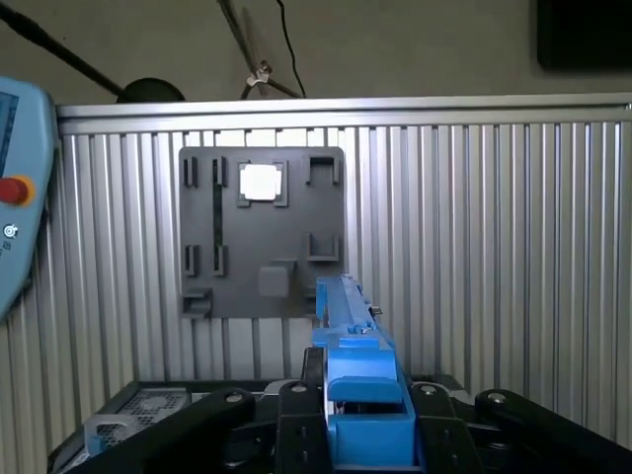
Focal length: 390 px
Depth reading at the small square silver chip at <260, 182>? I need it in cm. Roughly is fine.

Depth: 48 cm.

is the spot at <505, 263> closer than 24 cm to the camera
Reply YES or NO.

NO.

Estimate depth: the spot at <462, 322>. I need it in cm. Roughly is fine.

Its depth is about 51 cm.

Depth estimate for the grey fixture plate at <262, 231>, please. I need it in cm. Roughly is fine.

Its depth is about 49 cm.

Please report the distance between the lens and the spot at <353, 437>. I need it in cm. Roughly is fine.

About 10 cm.

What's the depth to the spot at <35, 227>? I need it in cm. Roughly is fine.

Depth: 46 cm.

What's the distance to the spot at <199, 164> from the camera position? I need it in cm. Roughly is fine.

49 cm.

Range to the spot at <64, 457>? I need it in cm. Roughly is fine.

35 cm.

